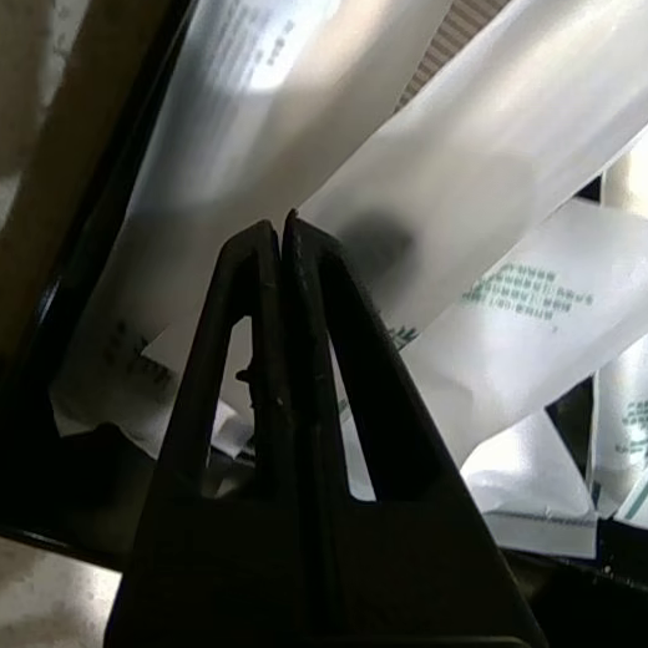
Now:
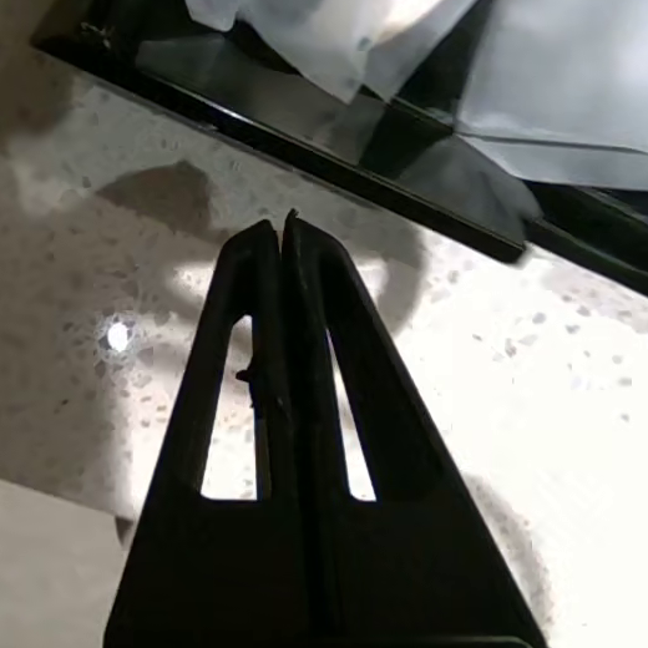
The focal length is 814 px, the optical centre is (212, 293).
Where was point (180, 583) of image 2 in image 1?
on the gripper
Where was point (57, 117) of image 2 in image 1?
out of view
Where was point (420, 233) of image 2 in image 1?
hidden
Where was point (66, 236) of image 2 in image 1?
out of view
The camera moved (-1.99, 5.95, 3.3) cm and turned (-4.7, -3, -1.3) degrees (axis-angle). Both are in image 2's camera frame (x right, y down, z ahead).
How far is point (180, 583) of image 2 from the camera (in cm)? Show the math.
In image 1: it moves with the camera, so can't triangulate
Depth ~ 7.5 cm
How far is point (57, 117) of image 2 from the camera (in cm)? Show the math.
In image 1: out of view, so can't triangulate
Depth ~ 16.6 cm
